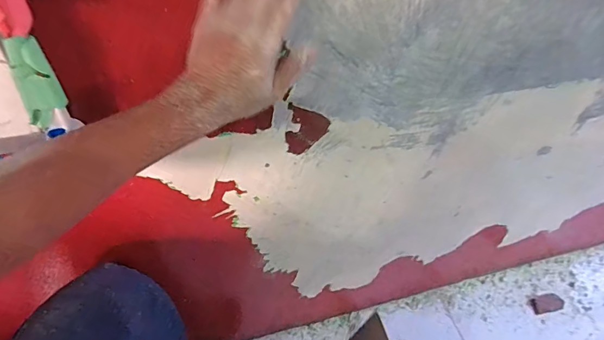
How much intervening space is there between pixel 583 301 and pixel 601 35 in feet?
2.849

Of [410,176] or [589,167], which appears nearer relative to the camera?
[410,176]

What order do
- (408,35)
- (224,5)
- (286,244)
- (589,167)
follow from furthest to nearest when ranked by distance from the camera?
(589,167) > (286,244) > (408,35) > (224,5)

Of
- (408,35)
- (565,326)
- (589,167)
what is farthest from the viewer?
(565,326)

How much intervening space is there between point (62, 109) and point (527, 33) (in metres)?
0.528

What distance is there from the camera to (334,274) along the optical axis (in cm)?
84.9

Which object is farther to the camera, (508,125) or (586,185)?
(586,185)

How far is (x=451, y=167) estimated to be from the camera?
0.681 m

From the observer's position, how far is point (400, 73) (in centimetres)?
49.6

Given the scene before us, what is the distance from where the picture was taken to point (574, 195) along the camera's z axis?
89.4 centimetres

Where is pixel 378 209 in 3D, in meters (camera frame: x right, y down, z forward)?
(0.135, 0.069, 0.717)

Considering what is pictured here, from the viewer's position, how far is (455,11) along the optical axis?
0.450 metres

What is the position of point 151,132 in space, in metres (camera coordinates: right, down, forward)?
(-0.129, -0.032, 0.348)

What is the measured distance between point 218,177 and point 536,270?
3.382 ft

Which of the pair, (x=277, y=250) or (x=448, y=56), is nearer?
(x=448, y=56)

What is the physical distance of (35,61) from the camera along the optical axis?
324 millimetres

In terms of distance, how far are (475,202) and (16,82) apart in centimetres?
75.7

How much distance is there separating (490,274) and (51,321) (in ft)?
3.525

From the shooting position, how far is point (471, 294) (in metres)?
1.103

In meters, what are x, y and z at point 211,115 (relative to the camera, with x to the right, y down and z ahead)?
(-0.082, -0.050, 0.368)

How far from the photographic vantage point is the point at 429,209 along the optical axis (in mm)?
772

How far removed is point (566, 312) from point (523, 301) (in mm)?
107

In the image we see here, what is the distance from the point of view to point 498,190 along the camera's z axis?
0.790 metres
